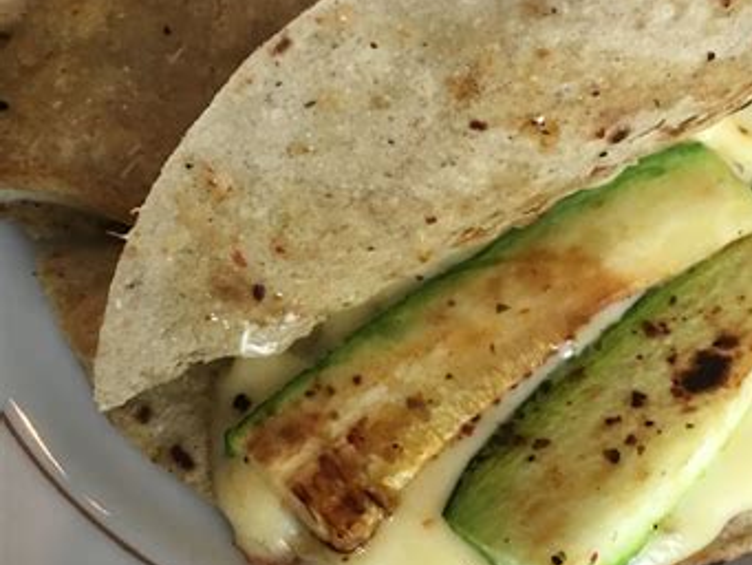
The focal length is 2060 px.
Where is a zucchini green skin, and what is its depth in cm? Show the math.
Location: (477, 338)
Edges: (274, 484), (724, 166)
Span in pixels = sqrt((724 - 274)**2 + (484 - 166)**2) = 551 px
True span ~ 7.7 cm
Depth = focal length * true span / span in pixels = 2060 * 7.7 / 551 = 28.8 cm
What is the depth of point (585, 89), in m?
0.262
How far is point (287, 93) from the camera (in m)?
0.252
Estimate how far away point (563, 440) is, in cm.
28.5
